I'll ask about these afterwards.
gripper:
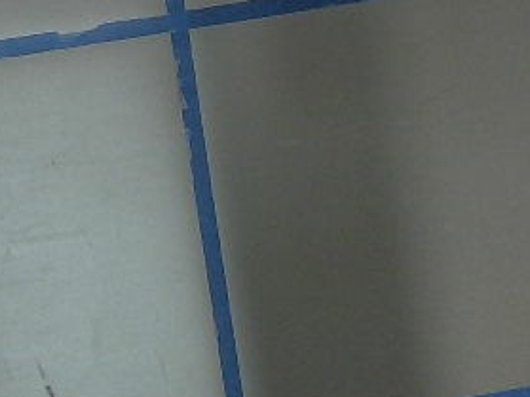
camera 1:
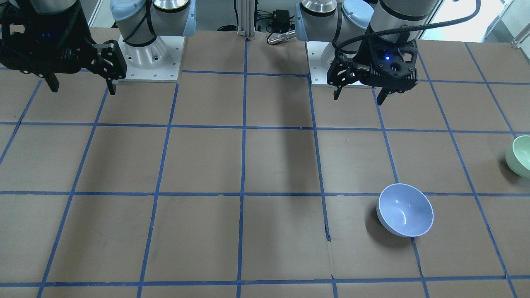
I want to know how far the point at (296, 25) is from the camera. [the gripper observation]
0.470 m
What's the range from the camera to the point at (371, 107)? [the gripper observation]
0.482 m
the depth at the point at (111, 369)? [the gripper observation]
0.496 m
